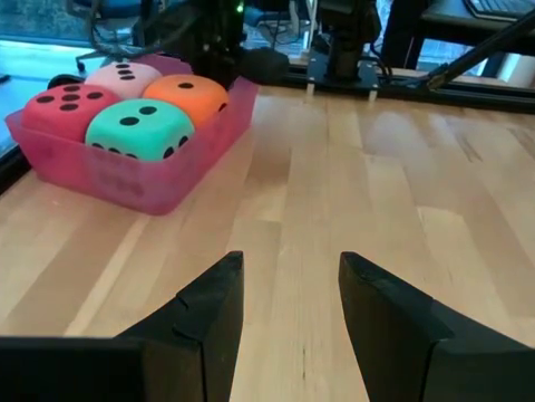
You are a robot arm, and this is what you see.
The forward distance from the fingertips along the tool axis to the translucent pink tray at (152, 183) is 21.4 cm.
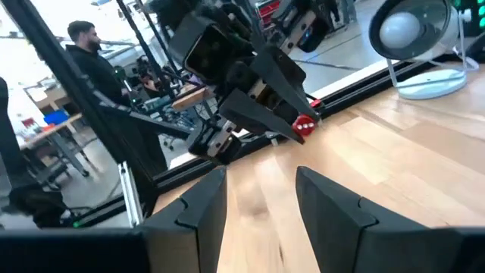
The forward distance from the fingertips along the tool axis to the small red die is 7.6 cm.
